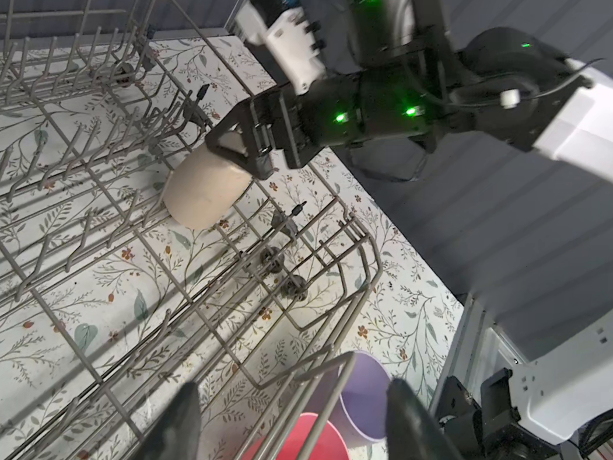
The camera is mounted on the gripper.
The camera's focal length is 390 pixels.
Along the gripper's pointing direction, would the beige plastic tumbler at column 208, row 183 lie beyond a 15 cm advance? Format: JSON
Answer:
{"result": true}
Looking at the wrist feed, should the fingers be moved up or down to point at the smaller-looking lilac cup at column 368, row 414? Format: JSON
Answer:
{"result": "down"}
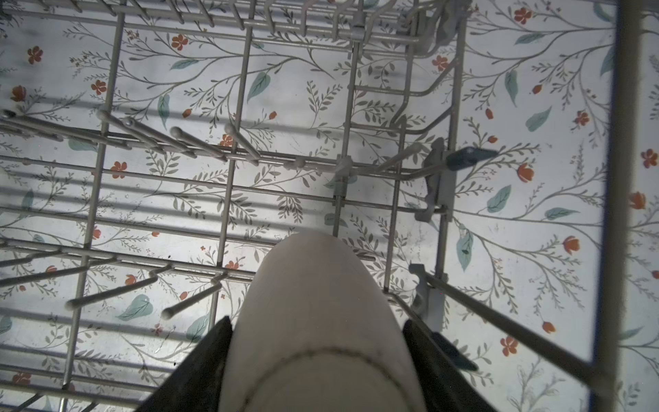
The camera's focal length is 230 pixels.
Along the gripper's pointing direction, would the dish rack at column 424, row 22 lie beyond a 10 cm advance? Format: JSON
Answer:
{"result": true}
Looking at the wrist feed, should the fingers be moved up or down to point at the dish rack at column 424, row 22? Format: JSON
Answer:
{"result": "up"}
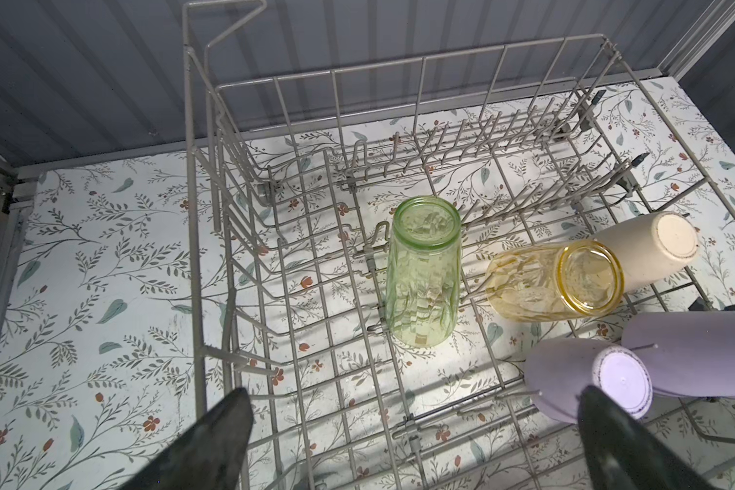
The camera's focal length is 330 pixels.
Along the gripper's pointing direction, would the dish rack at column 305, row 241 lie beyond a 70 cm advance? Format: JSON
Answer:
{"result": false}
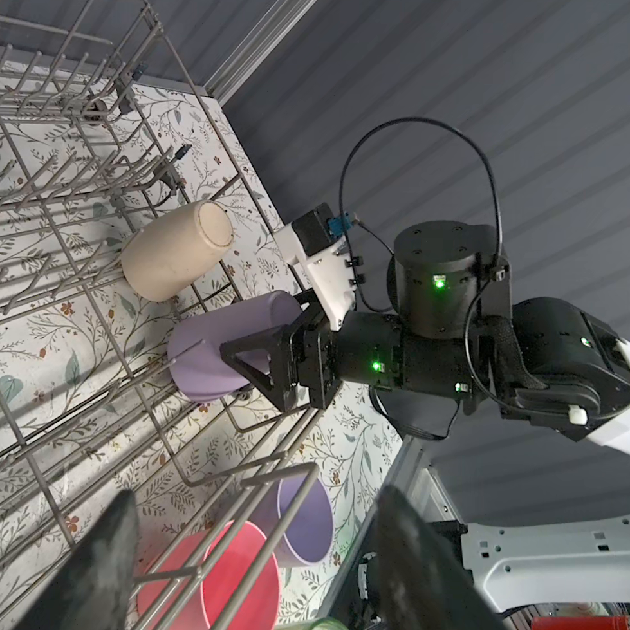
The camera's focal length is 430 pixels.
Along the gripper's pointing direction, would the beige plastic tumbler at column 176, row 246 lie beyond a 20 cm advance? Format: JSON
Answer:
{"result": true}
